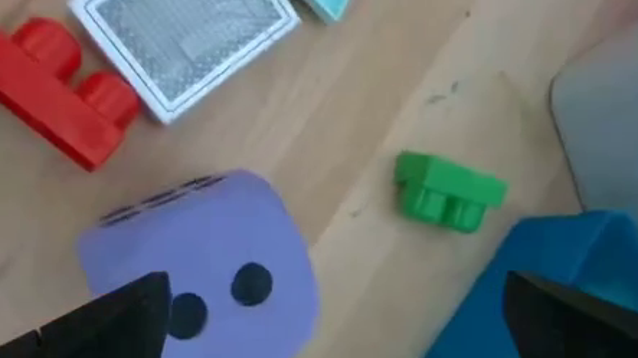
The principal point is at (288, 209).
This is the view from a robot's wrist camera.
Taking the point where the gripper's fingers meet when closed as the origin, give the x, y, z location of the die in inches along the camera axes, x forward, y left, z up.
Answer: (2.4, 1.7, -0.4)
